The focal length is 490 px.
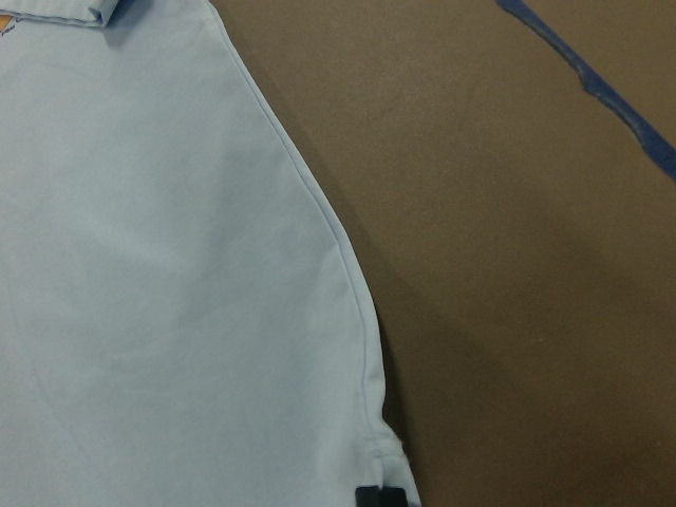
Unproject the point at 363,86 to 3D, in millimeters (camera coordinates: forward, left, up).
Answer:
(268, -13, 91)

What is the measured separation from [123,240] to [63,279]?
0.045m

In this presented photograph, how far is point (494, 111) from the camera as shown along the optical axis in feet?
0.784

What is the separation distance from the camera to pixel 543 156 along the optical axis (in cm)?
22.5

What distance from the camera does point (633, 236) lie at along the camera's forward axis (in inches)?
7.99

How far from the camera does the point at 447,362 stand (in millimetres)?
210

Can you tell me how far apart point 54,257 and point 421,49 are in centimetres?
24.9

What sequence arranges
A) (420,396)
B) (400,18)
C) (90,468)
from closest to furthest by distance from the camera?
(420,396), (90,468), (400,18)

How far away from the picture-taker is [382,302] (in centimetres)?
22.7

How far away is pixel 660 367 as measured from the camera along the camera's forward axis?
0.186 meters

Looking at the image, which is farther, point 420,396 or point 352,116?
point 352,116

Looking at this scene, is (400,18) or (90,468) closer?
(90,468)

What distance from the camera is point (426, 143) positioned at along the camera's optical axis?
24.5 centimetres

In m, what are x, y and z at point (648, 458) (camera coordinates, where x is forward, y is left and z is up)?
(0.178, -0.113, -0.076)

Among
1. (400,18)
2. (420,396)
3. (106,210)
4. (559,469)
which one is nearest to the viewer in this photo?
(559,469)

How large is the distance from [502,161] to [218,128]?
0.163 m

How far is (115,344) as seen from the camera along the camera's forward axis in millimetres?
265

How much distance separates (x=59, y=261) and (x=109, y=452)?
12.1 cm

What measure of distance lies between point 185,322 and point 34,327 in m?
0.105

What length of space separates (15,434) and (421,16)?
0.323 metres

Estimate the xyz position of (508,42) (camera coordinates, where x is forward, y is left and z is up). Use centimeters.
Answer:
(24.8, -8.6, 10.6)

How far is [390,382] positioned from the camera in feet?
0.704
